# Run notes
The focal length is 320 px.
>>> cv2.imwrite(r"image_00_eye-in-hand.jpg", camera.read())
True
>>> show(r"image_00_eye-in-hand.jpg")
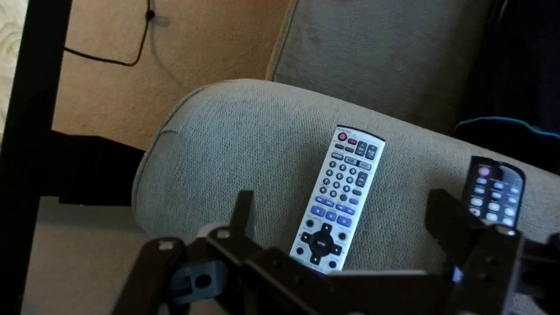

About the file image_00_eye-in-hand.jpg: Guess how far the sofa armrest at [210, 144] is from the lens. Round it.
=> Approximately 37 cm.
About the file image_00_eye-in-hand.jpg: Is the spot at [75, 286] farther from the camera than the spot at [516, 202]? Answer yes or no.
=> Yes.
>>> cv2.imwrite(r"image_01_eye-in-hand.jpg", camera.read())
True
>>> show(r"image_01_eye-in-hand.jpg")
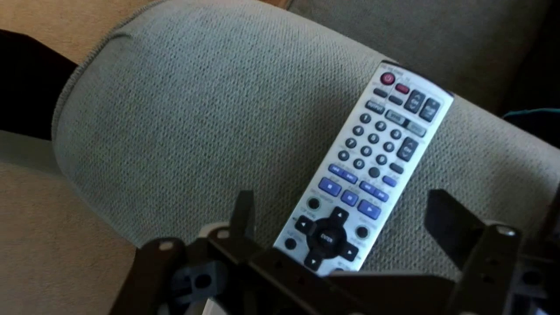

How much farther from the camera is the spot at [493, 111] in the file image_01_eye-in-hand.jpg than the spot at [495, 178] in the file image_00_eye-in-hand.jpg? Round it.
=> 19 cm.
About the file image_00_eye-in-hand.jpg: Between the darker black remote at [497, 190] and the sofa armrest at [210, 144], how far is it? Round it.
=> Approximately 29 cm.
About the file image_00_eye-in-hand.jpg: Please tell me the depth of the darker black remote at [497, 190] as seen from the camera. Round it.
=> Approximately 28 cm.
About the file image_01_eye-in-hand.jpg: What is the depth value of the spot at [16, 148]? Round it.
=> Approximately 101 cm.
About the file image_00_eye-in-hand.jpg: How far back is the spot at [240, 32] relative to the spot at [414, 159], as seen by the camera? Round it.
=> Approximately 82 cm.
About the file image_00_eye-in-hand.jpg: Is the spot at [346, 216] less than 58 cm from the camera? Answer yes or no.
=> Yes.
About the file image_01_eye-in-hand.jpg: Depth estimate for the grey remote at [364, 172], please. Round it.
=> Approximately 20 cm.
